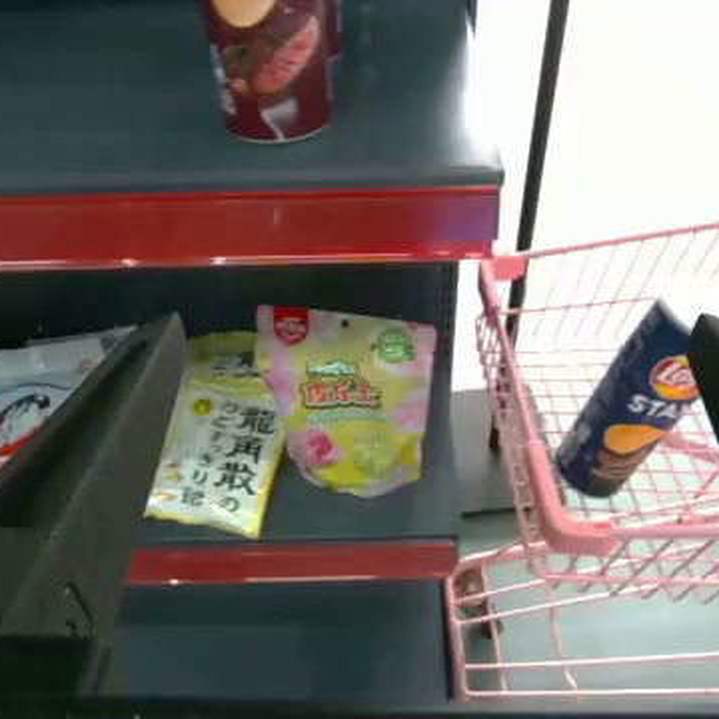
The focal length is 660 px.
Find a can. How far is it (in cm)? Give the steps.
Location: (268, 32)
Edges: (214, 70), (328, 70)
Span in pixels = 328 − 214 = 114 px
True span ≈ 6.2 cm
Depth = focal length × true span / span in pixels = 660 × 6.2 / 114 = 35.9 cm
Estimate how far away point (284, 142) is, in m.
0.38
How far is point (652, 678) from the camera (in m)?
1.10
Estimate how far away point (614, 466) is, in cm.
54.5
